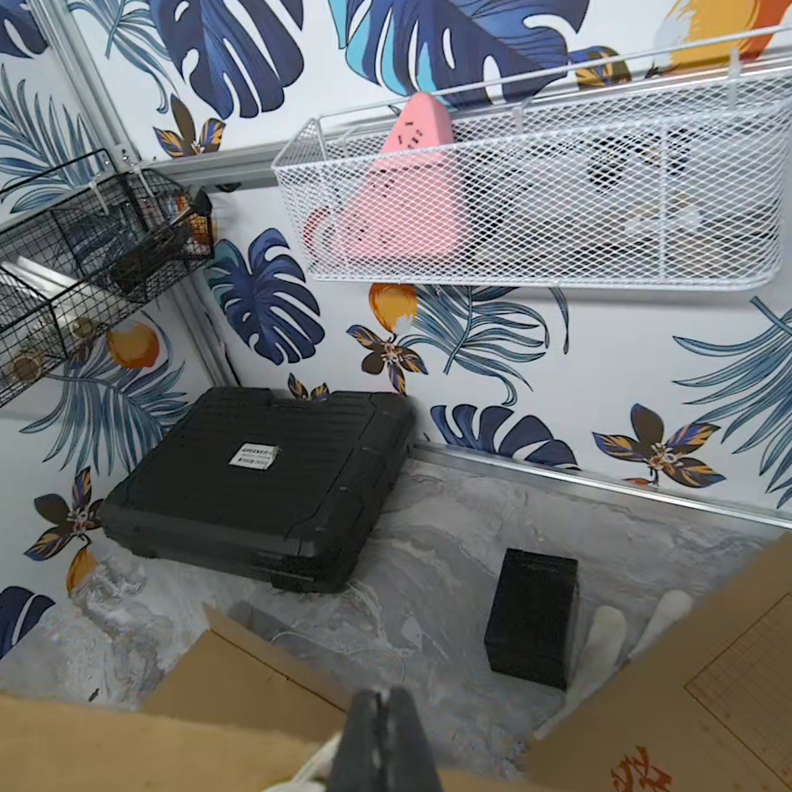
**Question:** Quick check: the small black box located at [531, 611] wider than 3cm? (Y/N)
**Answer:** Y.

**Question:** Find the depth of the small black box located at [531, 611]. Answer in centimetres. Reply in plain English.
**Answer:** 51cm.

